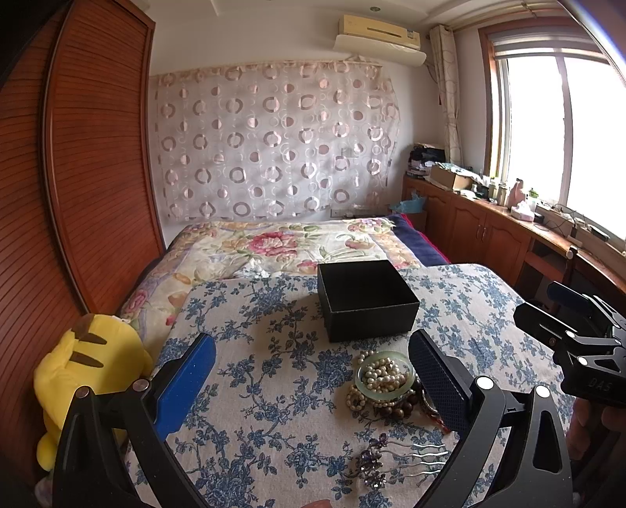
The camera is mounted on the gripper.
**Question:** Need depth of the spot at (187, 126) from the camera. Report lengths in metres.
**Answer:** 1.65

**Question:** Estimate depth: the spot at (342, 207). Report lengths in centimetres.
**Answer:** 226

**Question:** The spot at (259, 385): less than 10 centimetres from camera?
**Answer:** Nope

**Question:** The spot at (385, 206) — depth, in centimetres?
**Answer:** 228

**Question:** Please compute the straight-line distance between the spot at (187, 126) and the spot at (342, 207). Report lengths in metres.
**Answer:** 1.66

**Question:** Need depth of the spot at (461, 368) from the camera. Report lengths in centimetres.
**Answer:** 7

